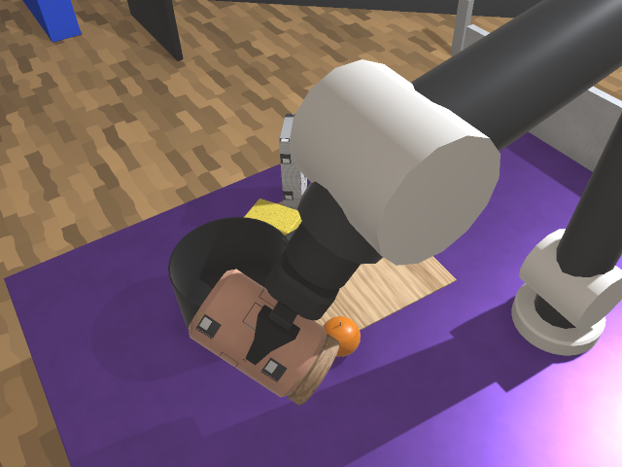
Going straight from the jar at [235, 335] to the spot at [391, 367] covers 47 cm.
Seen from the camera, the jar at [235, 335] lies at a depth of 51 cm.
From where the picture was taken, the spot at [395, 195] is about 37 cm away.
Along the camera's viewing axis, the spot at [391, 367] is 92 cm out.
